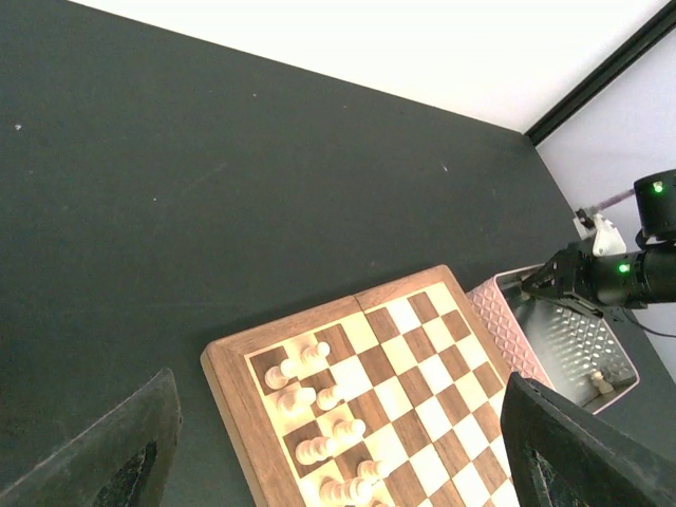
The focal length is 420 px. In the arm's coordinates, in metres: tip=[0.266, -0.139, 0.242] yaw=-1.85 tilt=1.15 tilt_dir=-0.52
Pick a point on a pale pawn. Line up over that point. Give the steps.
Pale pawn: pixel (311, 451)
Where the gripper would land: (171, 501)
Offset right in the image ≈ 0.075 m
Offset up in the image ≈ 0.029 m
Image right, in the arm's axes = (cos(yaw), sin(yaw)) = (cos(-1.85), sin(-1.85)) = (-0.276, -0.961)
Image up, in the arm's axes = (-sin(yaw), cos(yaw)) = (0.961, -0.276)
Move = offset right × image right + offset up × image up = 0.075 × (-0.276, -0.961) + 0.029 × (0.961, -0.276) = (0.007, -0.080) m
Target = tip + move = (0.266, -0.139) + (0.007, -0.080) = (0.273, -0.219) m
Distance to move = √(0.007² + (-0.080)²) = 0.080 m
Already lined up (within 0.02 m)? 0.080 ≥ 0.02, so no
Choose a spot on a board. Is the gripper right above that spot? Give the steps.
Board: pixel (416, 363)
Where the gripper would land: (171, 501)
Offset right in the image ≈ 0.185 m
Offset up in the image ≈ 0.118 m
Image right, in the arm's axes = (cos(yaw), sin(yaw)) = (cos(-1.85), sin(-1.85)) = (-0.276, -0.961)
Image up, in the arm's axes = (-sin(yaw), cos(yaw)) = (0.961, -0.276)
Move = offset right × image right + offset up × image up = 0.185 × (-0.276, -0.961) + 0.118 × (0.961, -0.276) = (0.062, -0.210) m
Target = tip + move = (0.266, -0.139) + (0.062, -0.210) = (0.328, -0.349) m
Distance to move = √(0.062² + (-0.210)²) = 0.219 m
Lined up (within 0.02 m)? 0.219 ≥ 0.02, so no
